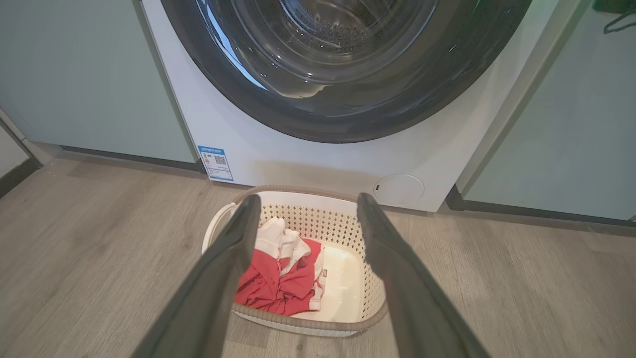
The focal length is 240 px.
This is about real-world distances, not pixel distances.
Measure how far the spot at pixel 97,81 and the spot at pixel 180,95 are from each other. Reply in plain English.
The straight-line distance between the spot at pixel 97,81 and the spot at pixel 180,95 is 0.199 m.
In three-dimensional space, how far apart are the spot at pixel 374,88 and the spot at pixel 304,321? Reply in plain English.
The distance separating the spot at pixel 374,88 and the spot at pixel 304,321 is roughly 0.353 m.
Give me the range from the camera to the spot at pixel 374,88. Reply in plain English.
From the lens, the spot at pixel 374,88 is about 0.389 m away.
